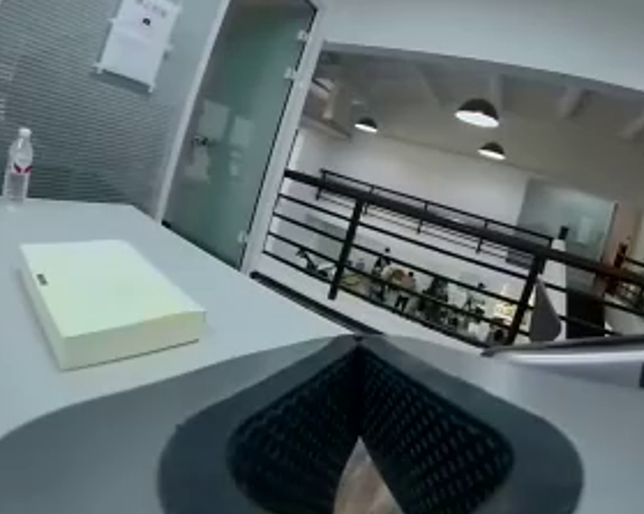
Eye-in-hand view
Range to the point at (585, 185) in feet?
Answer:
15 feet
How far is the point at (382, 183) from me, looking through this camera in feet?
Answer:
18 feet
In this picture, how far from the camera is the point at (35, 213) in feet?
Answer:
3 feet
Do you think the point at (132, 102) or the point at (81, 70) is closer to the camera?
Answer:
The point at (81, 70)
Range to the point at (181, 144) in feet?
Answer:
6 feet
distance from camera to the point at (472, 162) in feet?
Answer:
16 feet
